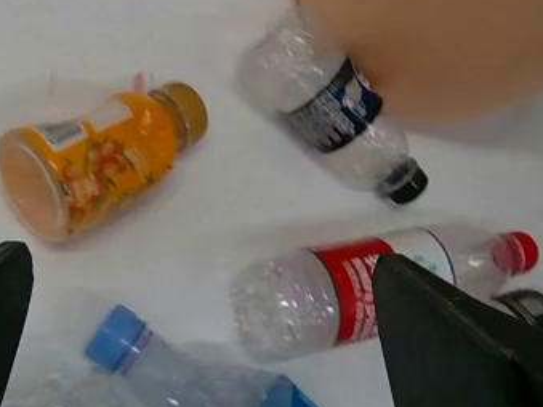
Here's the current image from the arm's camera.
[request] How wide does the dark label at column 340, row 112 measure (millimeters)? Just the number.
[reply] 38
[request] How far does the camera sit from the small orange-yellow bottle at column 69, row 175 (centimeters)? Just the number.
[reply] 29.7
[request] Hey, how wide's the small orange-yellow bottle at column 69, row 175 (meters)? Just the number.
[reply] 0.050
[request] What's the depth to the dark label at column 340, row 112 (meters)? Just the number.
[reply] 0.399
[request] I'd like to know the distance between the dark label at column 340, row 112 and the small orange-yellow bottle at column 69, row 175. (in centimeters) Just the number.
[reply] 18.3
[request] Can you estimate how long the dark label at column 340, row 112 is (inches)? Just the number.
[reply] 2.1
